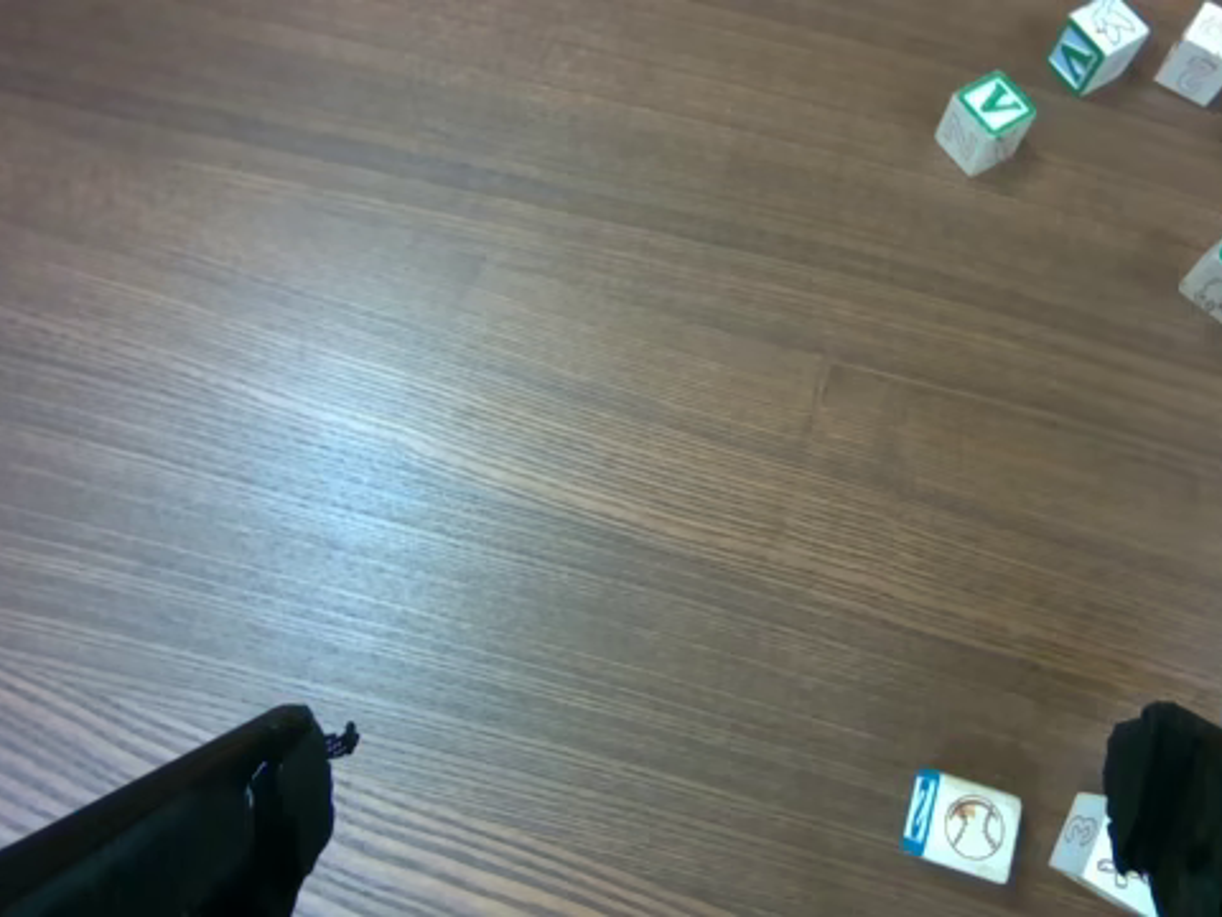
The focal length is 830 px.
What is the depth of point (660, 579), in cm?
33.4
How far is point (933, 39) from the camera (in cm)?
43.3
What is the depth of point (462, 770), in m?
0.307
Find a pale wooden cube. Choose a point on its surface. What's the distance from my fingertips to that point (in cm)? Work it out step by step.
Where the fingertips would meet: pixel (724, 752), depth ~ 9.5 cm
Pale wooden cube: pixel (961, 831), depth ~ 28.4 cm
Ahead = object depth - fingertip depth = 28.4 - 9.5 = 18.9 cm
Right of the fingertips ~ 8.0 cm
Down from the fingertips ~ 9.4 cm
Straight-line distance = sqrt(ahead**2 + right**2 + down**2) = sqrt(18.9**2 + 8.0**2 + 9.4**2) = 22.6 cm
